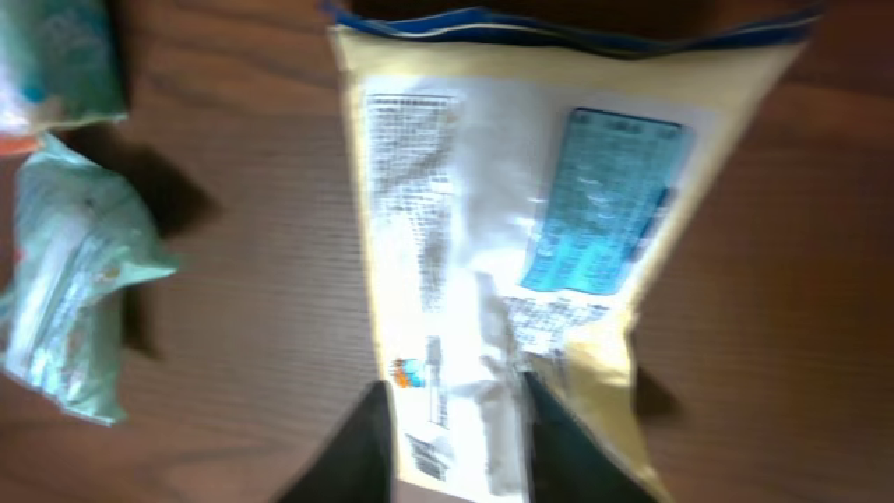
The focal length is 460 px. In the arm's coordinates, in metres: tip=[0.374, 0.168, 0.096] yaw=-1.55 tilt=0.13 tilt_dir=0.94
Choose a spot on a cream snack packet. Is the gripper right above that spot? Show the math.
Cream snack packet: at (541, 148)
Where the gripper would land: (470, 247)
Gap right in the image ≈ 0.025 m
Gap up in the image ≈ 0.044 m
Image right, in the arm's axes = (cos(yaw), sin(yaw)) = (cos(-1.55), sin(-1.55)) = (0.021, -1.000)
Image up, in the arm's axes = (-sin(yaw), cos(yaw)) = (1.000, 0.021)
Move = gap right × image right + gap up × image up = 0.025 × (0.021, -1.000) + 0.044 × (1.000, 0.021) = (0.045, -0.024) m
Target = tip + move = (0.374, 0.168) + (0.045, -0.024) = (0.419, 0.144) m
Length of the move = √(0.045² + (-0.024)²) = 0.051 m
Lined up (within 0.02 m)? 0.051 ≥ 0.02, so no
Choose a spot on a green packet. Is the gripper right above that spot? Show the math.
Green packet: at (88, 245)
Where the gripper would land: (470, 247)
Gap right in the image ≈ -0.141 m
Gap up in the image ≈ 0.009 m
Image right, in the arm's axes = (cos(yaw), sin(yaw)) = (cos(-1.55), sin(-1.55)) = (0.021, -1.000)
Image up, in the arm's axes = (-sin(yaw), cos(yaw)) = (1.000, 0.021)
Move = gap right × image right + gap up × image up = -0.141 × (0.021, -1.000) + 0.009 × (1.000, 0.021) = (0.006, 0.141) m
Target = tip + move = (0.374, 0.168) + (0.006, 0.141) = (0.380, 0.309) m
Length of the move = √(0.006² + 0.141²) = 0.141 m
Lined up (within 0.02 m)? 0.141 ≥ 0.02, so no
